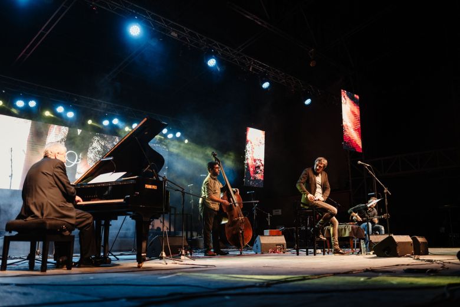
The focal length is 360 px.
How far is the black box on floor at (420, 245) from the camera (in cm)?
590.2
